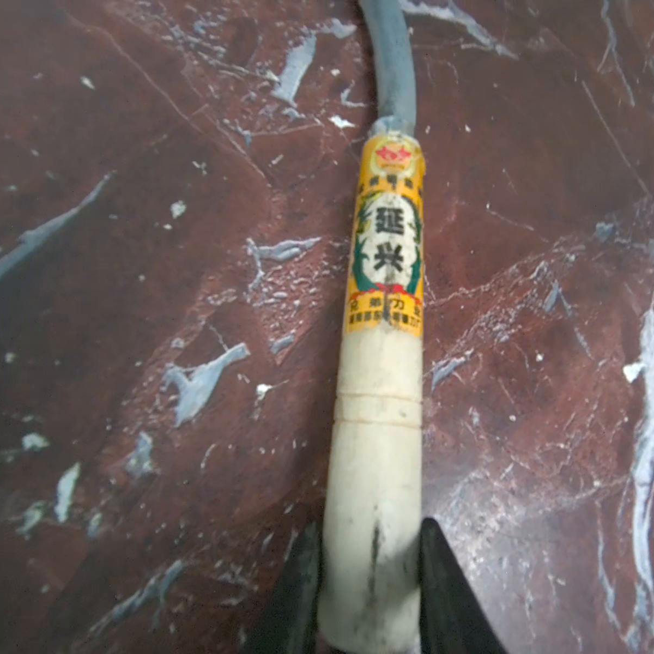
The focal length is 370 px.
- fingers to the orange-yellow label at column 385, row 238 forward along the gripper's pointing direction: 1.6 inches
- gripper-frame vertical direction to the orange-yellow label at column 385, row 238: up
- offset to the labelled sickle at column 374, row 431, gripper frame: right by 0.0 inches, up by 1.1 inches, forward by 0.2 inches
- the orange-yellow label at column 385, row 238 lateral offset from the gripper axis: right by 0.2 inches
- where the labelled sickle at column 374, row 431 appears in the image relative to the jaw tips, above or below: above
